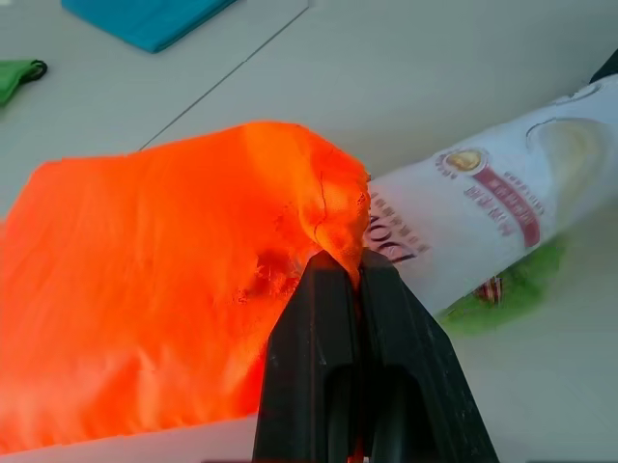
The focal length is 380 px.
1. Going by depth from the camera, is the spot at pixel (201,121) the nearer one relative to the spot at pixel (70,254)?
no
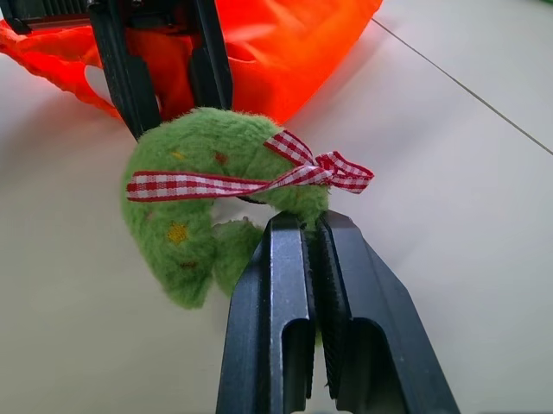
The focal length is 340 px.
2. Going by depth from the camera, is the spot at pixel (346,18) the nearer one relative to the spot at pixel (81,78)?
no
